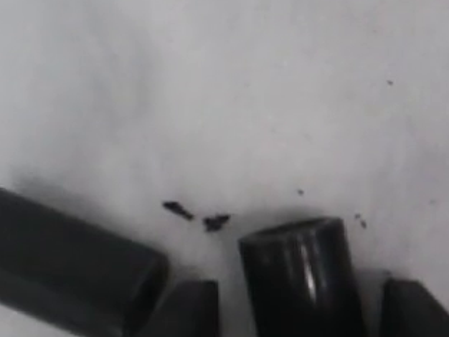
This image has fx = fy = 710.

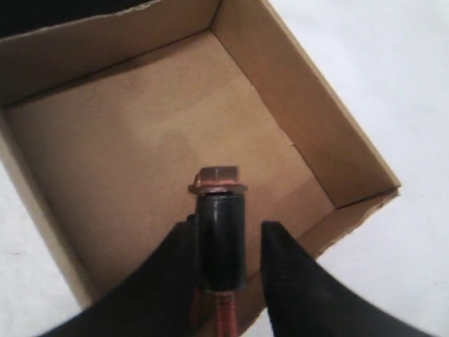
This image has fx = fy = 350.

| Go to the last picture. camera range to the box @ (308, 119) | 192 mm |
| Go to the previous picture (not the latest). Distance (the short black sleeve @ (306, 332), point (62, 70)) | 56 mm |
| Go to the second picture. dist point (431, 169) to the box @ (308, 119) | 111 mm |
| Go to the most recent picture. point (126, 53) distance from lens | 188 mm |
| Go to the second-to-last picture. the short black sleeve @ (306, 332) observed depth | 107 mm |
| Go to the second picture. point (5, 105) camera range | 168 mm |
